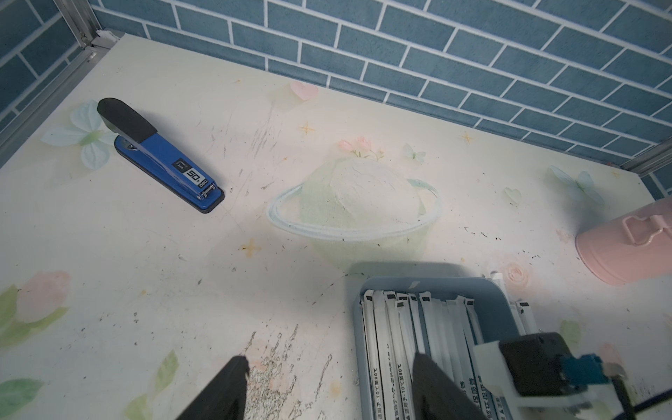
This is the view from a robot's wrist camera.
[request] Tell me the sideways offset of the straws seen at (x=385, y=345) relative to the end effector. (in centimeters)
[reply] Should be 6.2 centimeters right.
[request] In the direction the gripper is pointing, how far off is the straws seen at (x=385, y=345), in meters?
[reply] It's 0.109 meters.
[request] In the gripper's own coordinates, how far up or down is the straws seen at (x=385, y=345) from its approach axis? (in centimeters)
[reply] Go 13.6 centimeters down.
